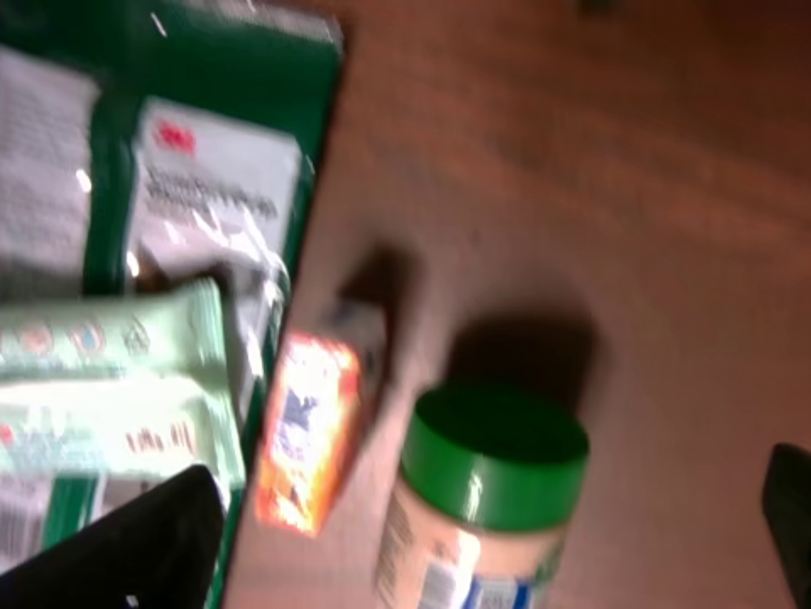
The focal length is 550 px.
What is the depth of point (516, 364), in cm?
22.9
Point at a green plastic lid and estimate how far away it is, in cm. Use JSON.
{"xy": [495, 447], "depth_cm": 17.8}
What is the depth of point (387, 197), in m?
0.218
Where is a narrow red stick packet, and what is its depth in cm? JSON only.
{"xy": [320, 408], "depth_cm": 18.5}
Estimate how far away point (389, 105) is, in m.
0.211
